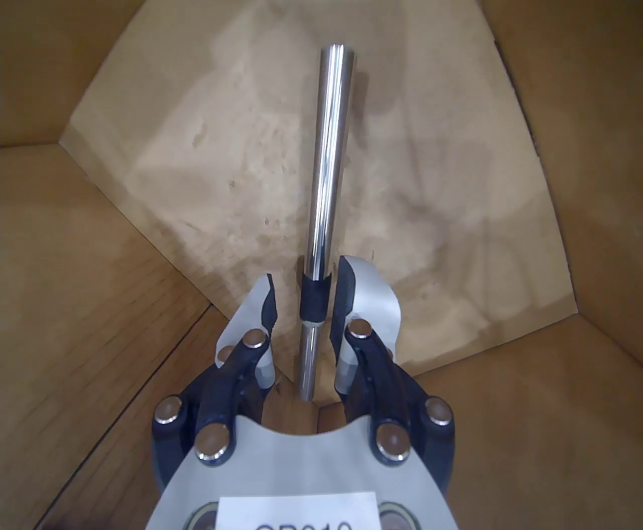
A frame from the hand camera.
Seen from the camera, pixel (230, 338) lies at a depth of 91 millimetres.
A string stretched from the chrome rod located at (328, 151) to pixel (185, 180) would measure 93 millimetres.
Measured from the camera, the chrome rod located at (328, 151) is 111 millimetres away.
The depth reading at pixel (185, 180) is 148 millimetres.
